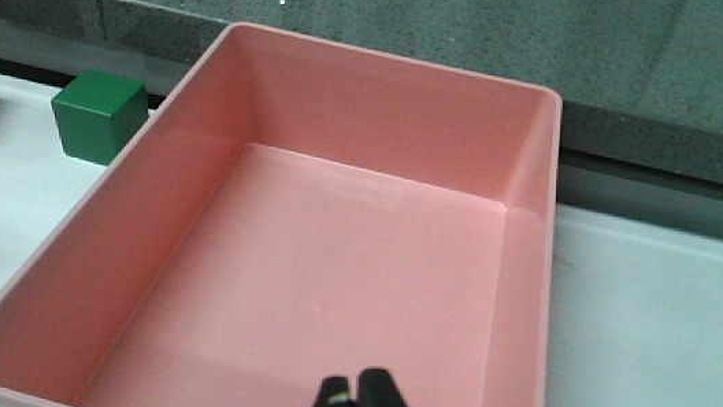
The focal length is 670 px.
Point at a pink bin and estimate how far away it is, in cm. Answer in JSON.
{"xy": [326, 208], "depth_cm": 50.6}
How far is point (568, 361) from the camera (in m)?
0.43
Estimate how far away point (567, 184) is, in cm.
53.8
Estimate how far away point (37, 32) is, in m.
0.56
